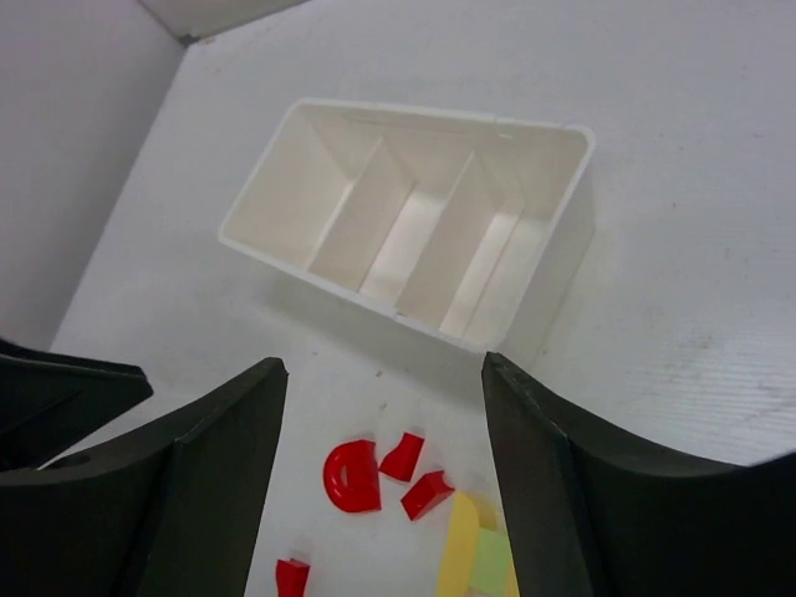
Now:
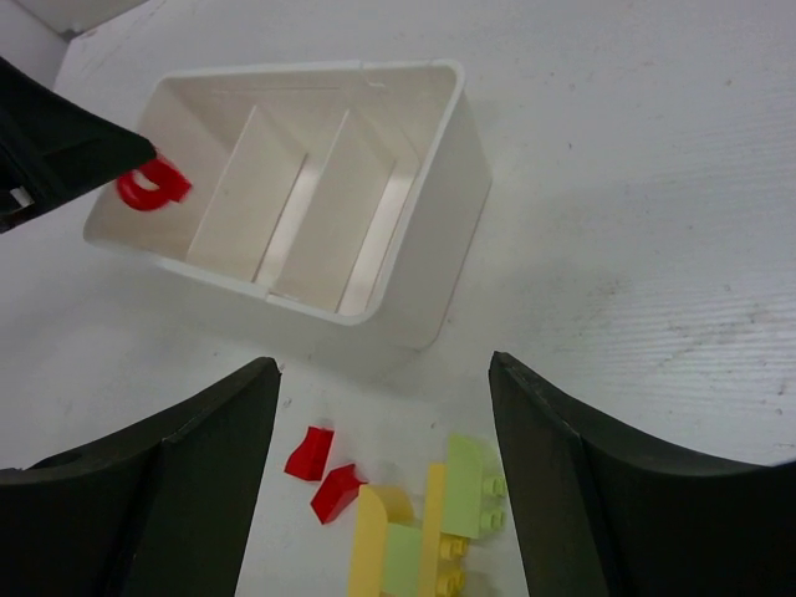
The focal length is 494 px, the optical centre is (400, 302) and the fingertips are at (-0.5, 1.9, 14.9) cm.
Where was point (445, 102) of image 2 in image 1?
[574, 165]
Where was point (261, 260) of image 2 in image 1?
[366, 273]
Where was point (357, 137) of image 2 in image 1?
[477, 177]
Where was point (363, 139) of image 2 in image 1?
[481, 179]
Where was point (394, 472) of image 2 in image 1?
[481, 482]
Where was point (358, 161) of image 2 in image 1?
[474, 198]
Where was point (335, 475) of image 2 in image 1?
[428, 478]
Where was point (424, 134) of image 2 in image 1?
[539, 183]
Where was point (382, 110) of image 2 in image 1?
[504, 156]
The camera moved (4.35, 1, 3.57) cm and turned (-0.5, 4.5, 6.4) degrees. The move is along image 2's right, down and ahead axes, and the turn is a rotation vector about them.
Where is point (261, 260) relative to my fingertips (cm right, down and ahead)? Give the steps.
Same point in image 1: (366, 273)
Lens distortion: small
With the camera's turn undone = (366, 273) rotated by (0.5, -4.5, -6.4) degrees = (323, 275)
Parallax in x = 323 − 261 = 62 px
Pixels from centre = 323 − 400 = -77 px
Depth = (focal length × move right − pixels from centre × move ahead) ÷ parallax = (494 × 4.35 − (-77) × 3.57) ÷ 62 = (2148.9 − (-274.89)) ÷ 62 = 2423.79 ÷ 62 = 39.1 cm
Right of the camera = (x − centre x) × depth ÷ focal length = (261 − 400) × 39.1 ÷ 494 = -11.0 cm
Down from the camera = (y − centre y) × depth ÷ focal length = (260 − 302) × 39.1 ÷ 494 = -3.3 cm
Offset = (right, down, depth) − fingertips = (-11.0, -3.3, 39.1) − (-0.5, 1.9, 14.9) = (-10.5, -5.2, 24.2) cm
Between the fingers? no
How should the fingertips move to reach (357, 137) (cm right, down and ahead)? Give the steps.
Same point in image 1: (477, 177)
Lens distortion: small
With the camera's turn undone = (477, 177) rotated by (0.5, -4.5, -6.4) degrees = (423, 168)
Parallax in x = 423 − 357 = 66 px
Pixels from centre = 423 − 400 = 23 px
Depth = (focal length × move right − pixels from centre × move ahead) ÷ parallax = (494 × 4.35 − 23 × 3.57) ÷ 66 = (2148.9 − 82.11) ÷ 66 = 2066.79 ÷ 66 = 31.3 cm
Right of the camera = (x − centre x) × depth ÷ focal length = (357 − 400) × 31.3 ÷ 494 = -2.7 cm
Down from the camera = (y − centre y) × depth ÷ focal length = (137 − 302) × 31.3 ÷ 494 = -10.5 cm
Offset = (right, down, depth) − fingertips = (-2.7, -10.5, 31.3) − (-0.5, 1.9, 14.9) = (-2.2, -12.4, 16.4) cm
Between the fingers? no
